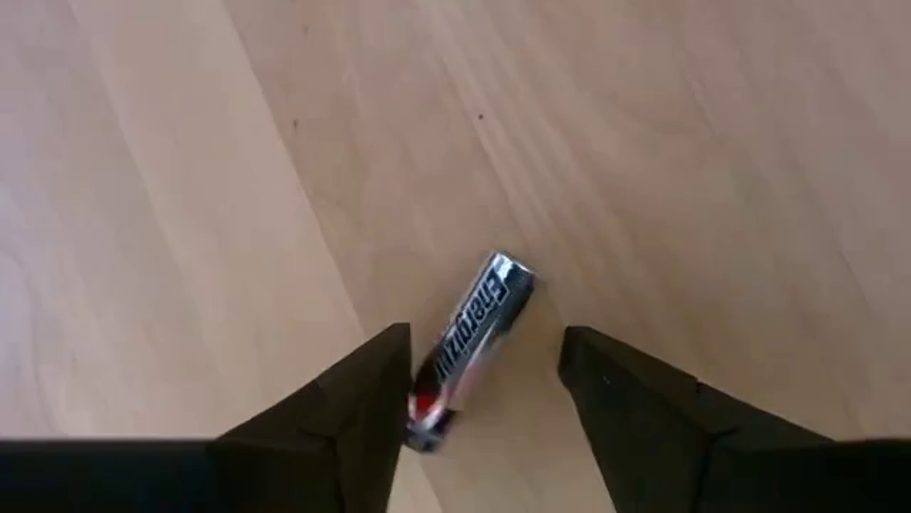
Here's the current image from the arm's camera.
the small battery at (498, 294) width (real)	1.2 centimeters.
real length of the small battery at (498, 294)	5.1 centimeters.
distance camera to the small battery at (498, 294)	10.1 centimeters.
